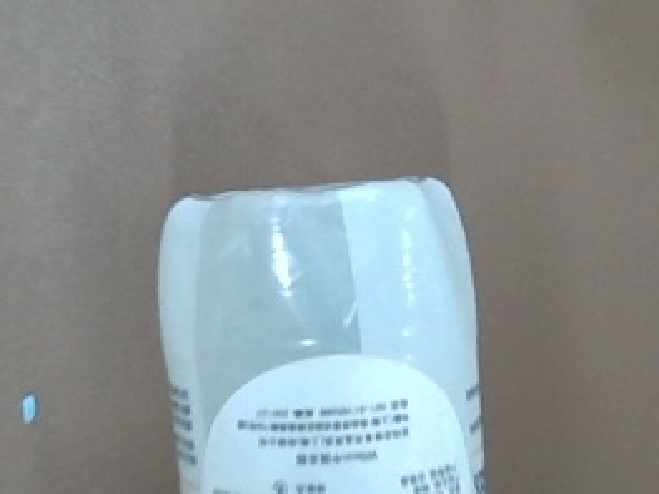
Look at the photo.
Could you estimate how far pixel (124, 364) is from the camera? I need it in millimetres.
It's roughly 266 millimetres from the lens.
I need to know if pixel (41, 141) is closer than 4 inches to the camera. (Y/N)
N
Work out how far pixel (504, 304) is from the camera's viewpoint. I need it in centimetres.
Its depth is about 28 centimetres.
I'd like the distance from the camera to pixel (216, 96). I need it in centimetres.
It's about 26 centimetres away.
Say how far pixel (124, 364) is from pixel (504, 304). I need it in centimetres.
About 11 centimetres.
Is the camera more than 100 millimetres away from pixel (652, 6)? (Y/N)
Y
